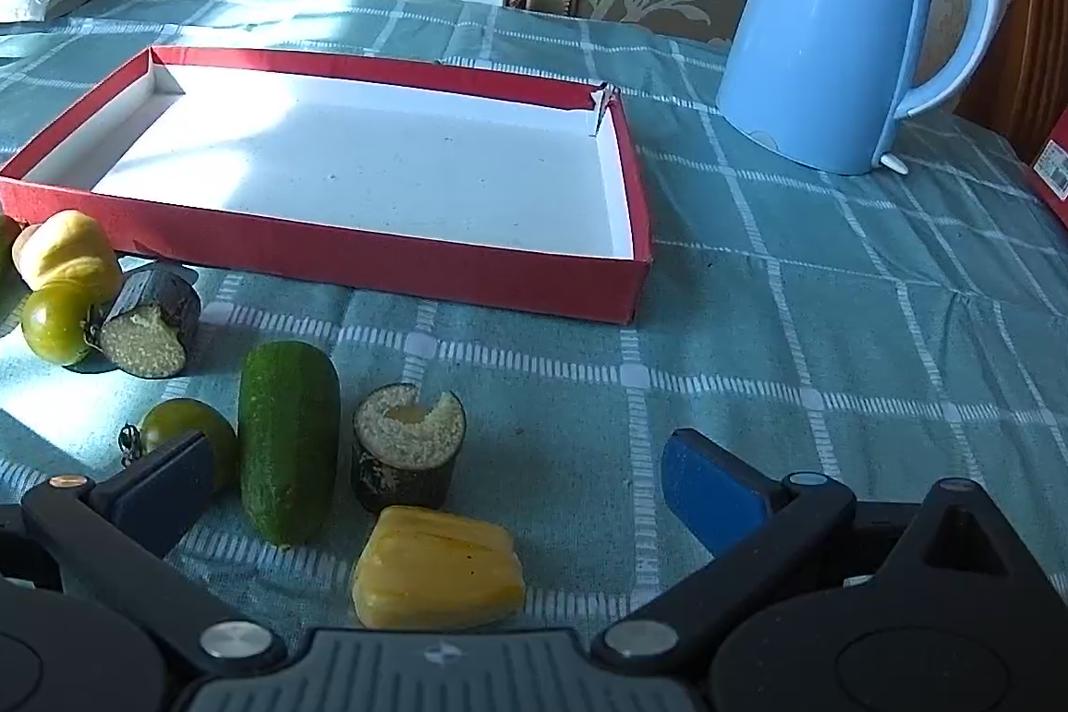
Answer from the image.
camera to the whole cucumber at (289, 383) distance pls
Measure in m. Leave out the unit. 0.219
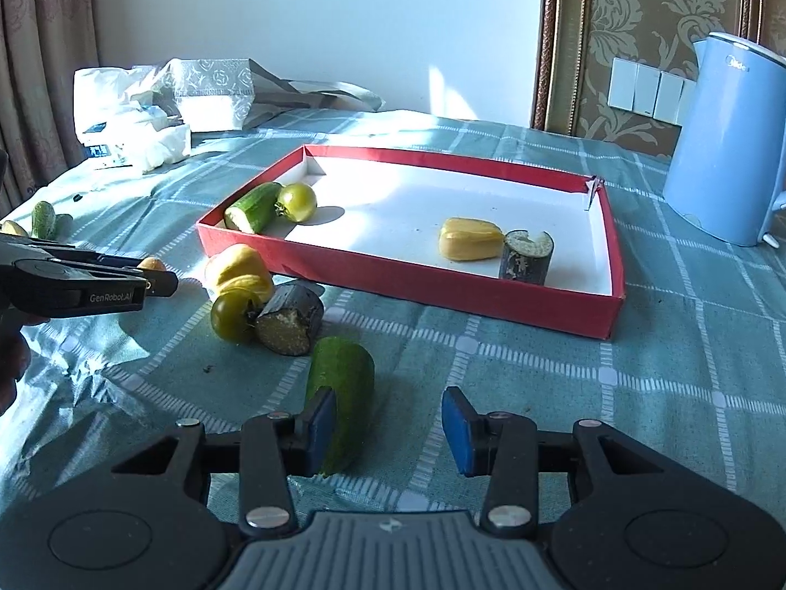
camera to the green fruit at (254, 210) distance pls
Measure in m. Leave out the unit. 0.322
